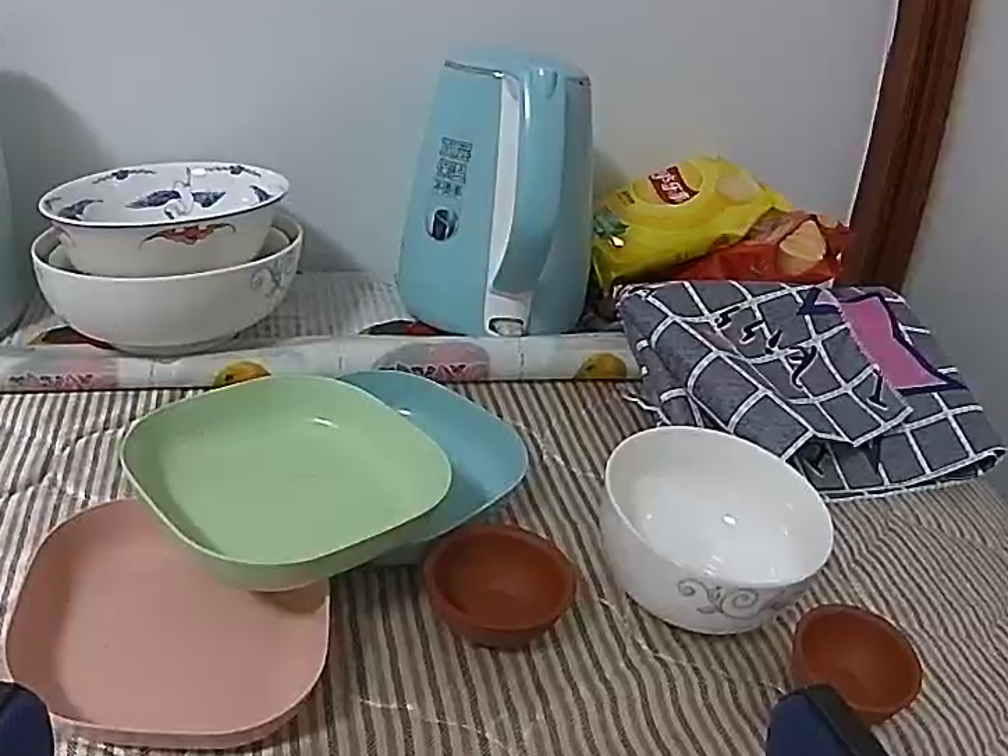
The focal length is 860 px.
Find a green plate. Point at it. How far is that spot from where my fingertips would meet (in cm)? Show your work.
Where the fingertips would meet: at (411, 671), depth: about 13.1 cm
Green plate: at (283, 481), depth: about 43.2 cm
Ahead = object depth - fingertip depth = 43.2 - 13.1 = 30.1 cm
Right of the fingertips: about -6.5 cm
Down from the fingertips: about -1.8 cm
Total distance = sqrt(ahead^2 + right^2 + down^2) = sqrt(30.1^2 + (-6.5)^2 + (-1.8)^2) = 30.8 cm
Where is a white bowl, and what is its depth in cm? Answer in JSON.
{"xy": [716, 532], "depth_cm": 43.8}
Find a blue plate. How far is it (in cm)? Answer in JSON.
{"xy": [483, 450], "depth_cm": 49.1}
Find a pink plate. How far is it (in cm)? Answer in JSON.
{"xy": [144, 650], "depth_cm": 36.7}
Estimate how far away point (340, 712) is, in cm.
35.6
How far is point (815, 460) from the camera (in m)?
0.518
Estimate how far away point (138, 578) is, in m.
0.398
